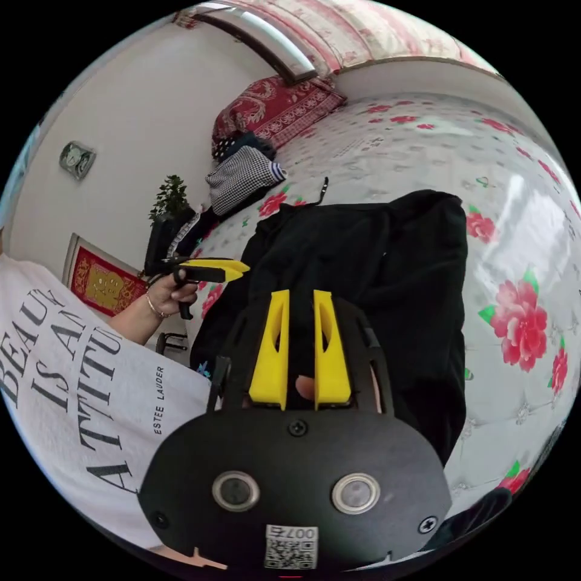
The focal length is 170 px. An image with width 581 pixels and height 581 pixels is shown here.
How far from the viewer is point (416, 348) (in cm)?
13.6

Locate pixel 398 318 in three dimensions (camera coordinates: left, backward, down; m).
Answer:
(-0.120, -0.163, 0.024)

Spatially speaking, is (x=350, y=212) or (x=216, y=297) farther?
(x=216, y=297)

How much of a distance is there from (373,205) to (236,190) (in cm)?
55.4

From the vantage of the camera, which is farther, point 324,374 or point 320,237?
point 320,237

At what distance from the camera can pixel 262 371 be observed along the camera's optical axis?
0.067 meters

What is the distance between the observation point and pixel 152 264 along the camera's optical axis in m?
0.229

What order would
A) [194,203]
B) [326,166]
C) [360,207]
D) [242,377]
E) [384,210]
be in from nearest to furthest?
[242,377] → [384,210] → [360,207] → [326,166] → [194,203]

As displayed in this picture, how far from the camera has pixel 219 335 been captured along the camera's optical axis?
0.308 m

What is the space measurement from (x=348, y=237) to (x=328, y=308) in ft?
0.591

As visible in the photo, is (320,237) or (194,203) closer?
(320,237)

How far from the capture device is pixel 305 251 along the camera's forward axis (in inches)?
10.18

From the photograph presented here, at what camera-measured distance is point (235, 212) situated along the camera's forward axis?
2.272 ft

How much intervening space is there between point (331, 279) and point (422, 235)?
14.0 centimetres

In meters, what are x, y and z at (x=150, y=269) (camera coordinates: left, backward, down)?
(0.235, -0.231, -0.046)

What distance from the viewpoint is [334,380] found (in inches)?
2.46

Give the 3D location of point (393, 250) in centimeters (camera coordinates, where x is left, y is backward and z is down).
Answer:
(-14.3, -20.1, -6.1)

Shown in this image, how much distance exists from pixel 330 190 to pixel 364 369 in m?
0.447

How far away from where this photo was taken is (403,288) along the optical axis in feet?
0.565

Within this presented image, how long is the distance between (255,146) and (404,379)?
38.60 inches

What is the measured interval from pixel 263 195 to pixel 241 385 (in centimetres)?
70.3

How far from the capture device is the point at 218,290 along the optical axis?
47.9 cm

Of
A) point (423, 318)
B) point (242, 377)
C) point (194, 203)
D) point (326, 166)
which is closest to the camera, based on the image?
point (242, 377)
